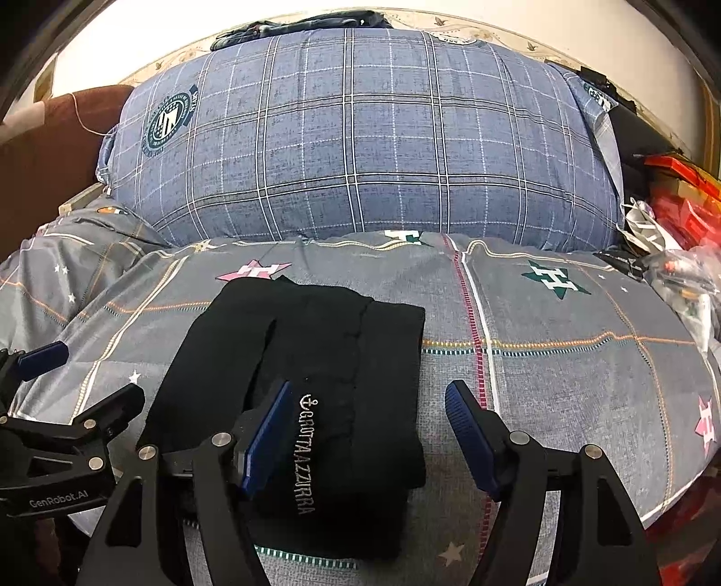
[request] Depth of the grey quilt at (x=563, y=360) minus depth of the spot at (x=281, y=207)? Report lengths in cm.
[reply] approx. -23.3 cm
